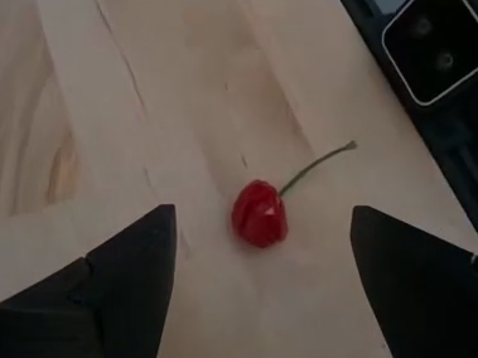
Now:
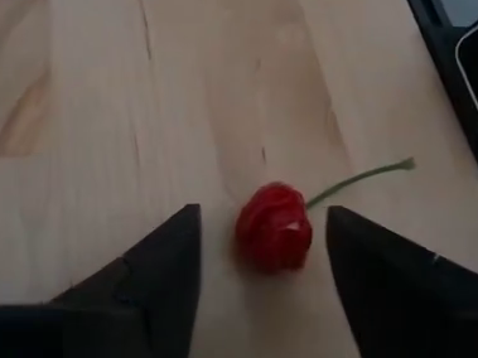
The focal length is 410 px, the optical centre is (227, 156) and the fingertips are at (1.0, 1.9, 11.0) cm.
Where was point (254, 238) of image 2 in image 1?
[245, 225]
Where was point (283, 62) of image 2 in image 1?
[245, 80]
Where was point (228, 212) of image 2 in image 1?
[224, 208]
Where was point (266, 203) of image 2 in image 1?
[250, 198]
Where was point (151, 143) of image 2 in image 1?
[158, 168]
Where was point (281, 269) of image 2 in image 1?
[270, 242]
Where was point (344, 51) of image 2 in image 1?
[294, 59]
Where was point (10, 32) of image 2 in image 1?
[35, 106]
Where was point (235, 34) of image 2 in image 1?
[203, 66]
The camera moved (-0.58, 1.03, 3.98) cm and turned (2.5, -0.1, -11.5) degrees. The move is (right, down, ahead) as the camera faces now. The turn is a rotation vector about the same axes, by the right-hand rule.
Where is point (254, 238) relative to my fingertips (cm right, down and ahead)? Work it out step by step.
In image 1: (245, 225)
Lens distortion: small
Corrected for the turn = (245, 225) rotated by (-2.5, 0.1, 11.5) degrees = (230, 246)
Disparity in x = 230 − 254 = -24 px
Pixels from centre = 230 − 227 = 3 px
Depth = (focal length × move right − pixels from centre × move ahead) ÷ disparity = (410 × (-0.58) − 3 × 3.98) ÷ (-24) = (-237.8 − 11.94) ÷ (-24) = -249.74 ÷ (-24) = 10.4 cm
Right of the camera = (x − centre x) × depth ÷ focal length = (254 − 227) × 10.4 ÷ 410 = 0.7 cm
Down from the camera = (y − centre y) × depth ÷ focal length = (238 − 156) × 10.4 ÷ 410 = 2.1 cm
Offset = (right, down, depth) − fingertips = (0.7, 2.1, 10.4) − (1.0, 1.9, 11.0) = (-0.3, 0.2, -0.6) cm
Between the fingers? yes
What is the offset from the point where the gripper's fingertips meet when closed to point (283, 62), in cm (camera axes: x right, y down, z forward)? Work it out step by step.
In image 1: (245, 80)
Lens distortion: small
Corrected for the turn = (245, 80) rotated by (-2.5, 0.1, 11.5) degrees = (258, 103)
Disparity in y = 103 − 62 = 41 px
Pixels from centre = 103 − 156 = -53 px
Depth = (focal length × move down − pixels from centre × move ahead) ÷ disparity = (410 × 1.03 − (-53) × 3.98) ÷ 41 = (422.3 − (-210.94)) ÷ 41 = 633.24 ÷ 41 = 15.4 cm
Right of the camera = (x − centre x) × depth ÷ focal length = (283 − 227) × 15.4 ÷ 410 = 2.1 cm
Down from the camera = (y − centre y) × depth ÷ focal length = (62 − 156) × 15.4 ÷ 410 = -3.5 cm
Offset = (right, down, depth) − fingertips = (2.1, -3.5, 15.4) − (1.0, 1.9, 11.0) = (1.1, -5.4, 4.4) cm
Between the fingers? no
